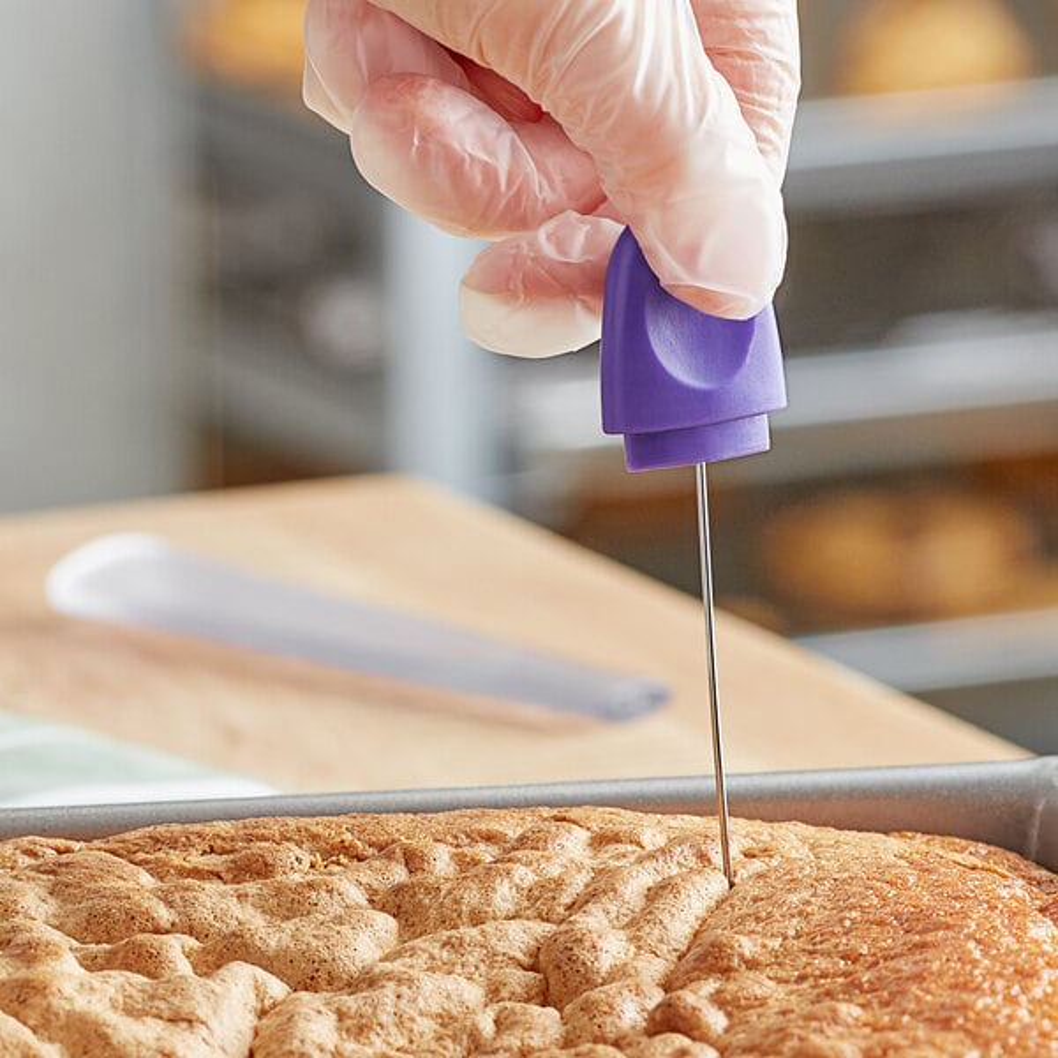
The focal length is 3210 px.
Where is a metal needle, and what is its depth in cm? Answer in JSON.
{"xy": [713, 678], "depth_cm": 54.0}
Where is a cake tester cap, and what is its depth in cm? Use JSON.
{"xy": [683, 372], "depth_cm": 50.6}
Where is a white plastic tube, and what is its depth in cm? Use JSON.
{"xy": [327, 628], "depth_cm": 89.6}
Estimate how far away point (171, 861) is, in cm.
54.8
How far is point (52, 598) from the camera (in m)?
0.923
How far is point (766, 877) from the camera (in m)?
0.536
